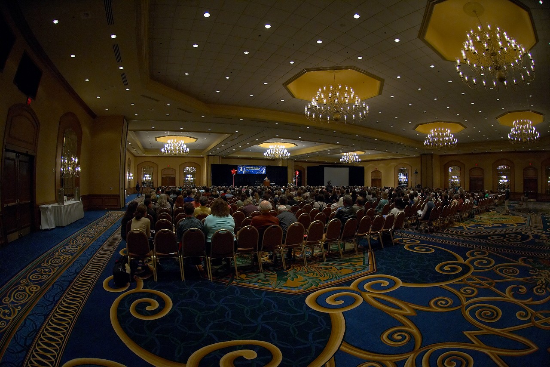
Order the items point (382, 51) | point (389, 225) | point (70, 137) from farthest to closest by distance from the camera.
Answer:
point (70, 137), point (382, 51), point (389, 225)

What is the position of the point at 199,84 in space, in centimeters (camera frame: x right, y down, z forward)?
(-275, -357, 966)

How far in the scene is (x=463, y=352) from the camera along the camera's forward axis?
2.23 metres

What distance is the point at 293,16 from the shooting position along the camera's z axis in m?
5.63

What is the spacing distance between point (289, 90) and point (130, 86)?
546 centimetres

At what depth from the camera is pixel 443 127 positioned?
1683 centimetres

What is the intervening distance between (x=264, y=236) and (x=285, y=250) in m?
1.47

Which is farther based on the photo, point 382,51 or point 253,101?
point 253,101

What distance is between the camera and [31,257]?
4.76 meters

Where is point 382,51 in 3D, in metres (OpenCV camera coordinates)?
(2.89, -3.55, 7.18)

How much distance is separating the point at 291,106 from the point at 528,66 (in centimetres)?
813

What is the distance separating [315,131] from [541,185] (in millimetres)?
21360

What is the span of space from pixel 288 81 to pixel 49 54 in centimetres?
663

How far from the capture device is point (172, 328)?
2.60 meters

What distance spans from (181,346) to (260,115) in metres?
11.7

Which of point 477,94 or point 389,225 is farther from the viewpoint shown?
point 477,94

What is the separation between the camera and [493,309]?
9.61 ft

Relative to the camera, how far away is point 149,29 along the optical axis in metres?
6.02

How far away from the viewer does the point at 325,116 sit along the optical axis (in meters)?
14.1

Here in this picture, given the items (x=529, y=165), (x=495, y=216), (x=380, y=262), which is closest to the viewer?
(x=380, y=262)

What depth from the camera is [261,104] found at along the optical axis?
12.1 meters

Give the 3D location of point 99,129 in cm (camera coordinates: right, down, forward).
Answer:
(-795, -245, 1203)

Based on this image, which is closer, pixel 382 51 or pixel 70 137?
pixel 382 51
